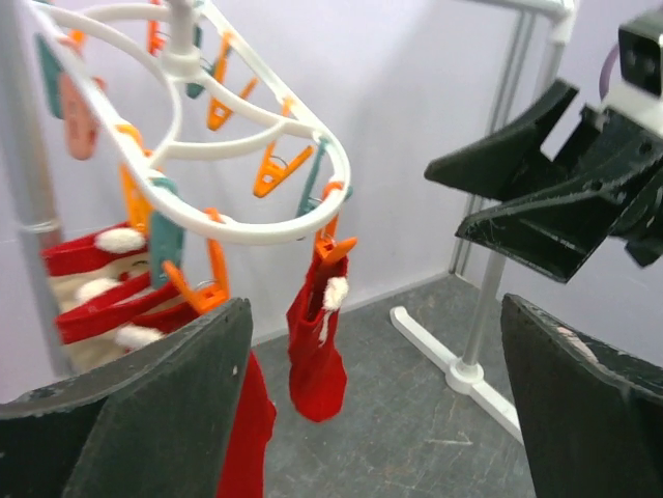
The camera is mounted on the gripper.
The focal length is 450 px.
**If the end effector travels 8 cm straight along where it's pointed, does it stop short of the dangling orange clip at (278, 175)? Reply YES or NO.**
YES

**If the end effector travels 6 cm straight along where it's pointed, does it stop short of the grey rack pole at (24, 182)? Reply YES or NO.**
YES

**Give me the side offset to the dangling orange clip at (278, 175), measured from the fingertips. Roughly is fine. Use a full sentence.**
The side offset from the fingertips to the dangling orange clip at (278, 175) works out to 8 cm left.

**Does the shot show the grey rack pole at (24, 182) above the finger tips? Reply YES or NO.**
YES.

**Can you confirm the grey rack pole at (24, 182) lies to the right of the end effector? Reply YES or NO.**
NO

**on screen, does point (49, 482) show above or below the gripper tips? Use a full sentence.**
Point (49, 482) appears below the gripper tips in the image.

